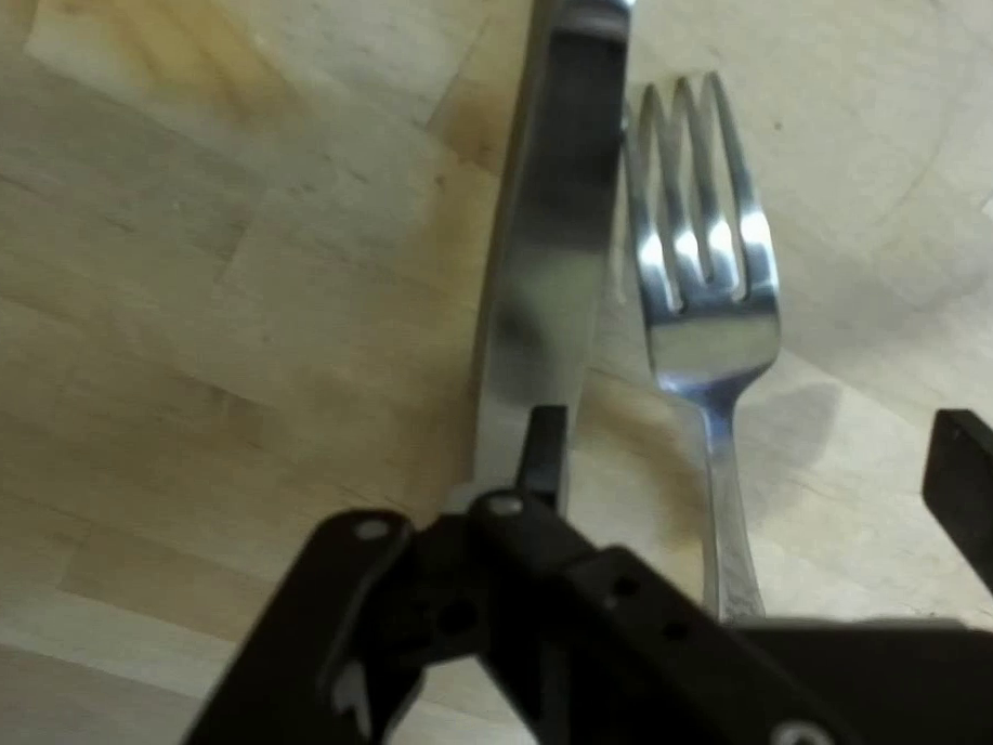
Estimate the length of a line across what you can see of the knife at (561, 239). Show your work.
Real size ≈ 2.3 cm
Edges: (493, 228), (610, 247)
Size in pixels = √((610 - 493)² + (247 - 228)²) = 119 px
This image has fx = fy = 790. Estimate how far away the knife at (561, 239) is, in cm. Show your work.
Depth = focal length · real size / size in pixels = 790 · 2.3 / 119 = 15.3 cm
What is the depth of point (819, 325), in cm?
17.7
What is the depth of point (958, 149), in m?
0.160
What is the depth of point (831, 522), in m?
0.207
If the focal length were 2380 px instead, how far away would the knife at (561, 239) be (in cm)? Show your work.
Depth = focal length · real size / size in pixels = 2380 · 2.3 / 119 = 46.0 cm
